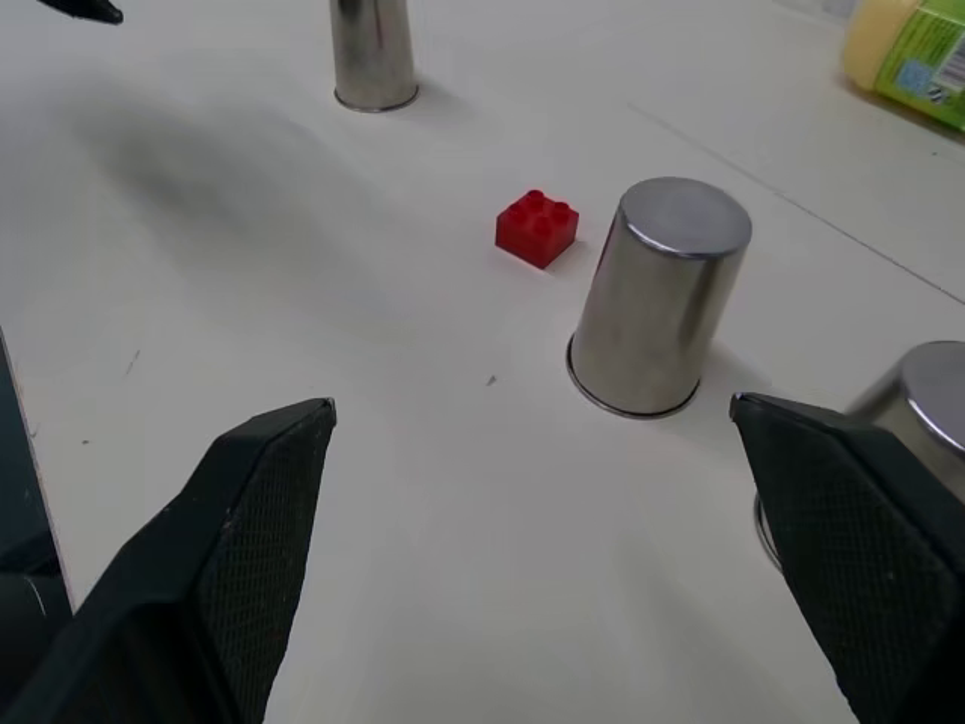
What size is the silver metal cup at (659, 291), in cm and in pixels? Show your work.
Physical span ≈ 9.4 cm
Edge pixels: (616, 411), (699, 181)
Span in pixels = √((699 − 616)² + (411 − 181)²) = 245 px
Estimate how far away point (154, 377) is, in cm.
24.8
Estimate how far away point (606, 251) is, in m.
0.218
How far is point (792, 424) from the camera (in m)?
0.085
